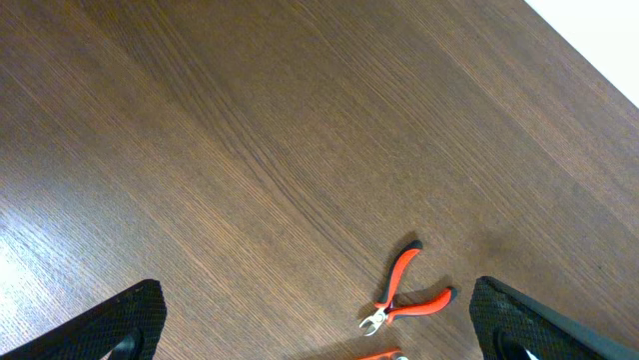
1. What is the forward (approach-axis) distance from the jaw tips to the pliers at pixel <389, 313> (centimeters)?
16.8
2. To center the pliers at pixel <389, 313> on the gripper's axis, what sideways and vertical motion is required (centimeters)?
7.2 right, then 19.7 down
